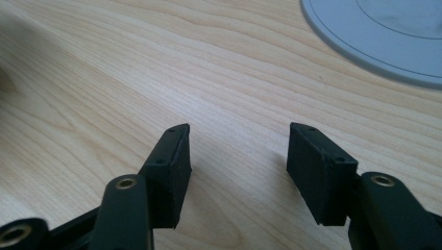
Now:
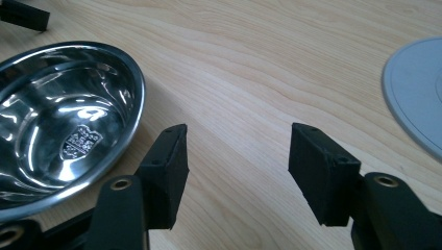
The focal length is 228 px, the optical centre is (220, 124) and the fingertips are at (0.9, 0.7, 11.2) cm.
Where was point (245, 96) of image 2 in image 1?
[141, 25]
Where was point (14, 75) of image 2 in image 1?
out of view
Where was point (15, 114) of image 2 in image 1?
out of view
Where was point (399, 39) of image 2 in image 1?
out of view
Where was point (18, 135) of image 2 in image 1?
out of view
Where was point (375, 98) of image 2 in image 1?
[293, 14]
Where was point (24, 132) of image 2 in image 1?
out of view
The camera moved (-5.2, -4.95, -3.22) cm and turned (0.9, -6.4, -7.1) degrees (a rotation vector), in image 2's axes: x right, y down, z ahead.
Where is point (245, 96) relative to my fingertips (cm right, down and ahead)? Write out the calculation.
Match in image 1: (141, 25)
Lens distortion: small
With the camera's turn undone = (141, 25) rotated by (-0.9, 6.4, 7.1) degrees = (181, 25)
Parallax in y = 25 - 96 = -71 px
Pixels from centre = 25 - 124 = -99 px
Depth = (focal length × move down - pixels from centre × move ahead) / parallax = (228 × (-4.95) - (-99) × (-3.22)) / (-71) = (-1128.6 - 318.78) / (-71) = -1447.38 / (-71) = 20.4 cm
Right of the camera = (x - centre x) × depth / focal length = (245 - 220) × 20.4 / 228 = 2.2 cm
Down from the camera = (y - centre y) × depth / focal length = (96 - 124) × 20.4 / 228 = -2.5 cm
From the fingertips = (right, down, depth) - fingertips = (2.2, -2.5, 20.4) - (0.9, 0.7, 11.2) = (1.3, -3.2, 9.2) cm
Between the fingers? no
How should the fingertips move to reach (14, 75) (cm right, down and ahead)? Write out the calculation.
Match in image 1: out of view, so can't triangulate
Estimated depth ≈ 17.3 cm
Right of the camera ≈ -15.9 cm
Down from the camera ≈ -3.8 cm
From the fingertips = (right, down, depth) - fingertips = (-15.9, -3.8, 17.3) - (0.9, 0.7, 11.2) = (-16.8, -4.5, 6.1) cm
Between the fingers? no
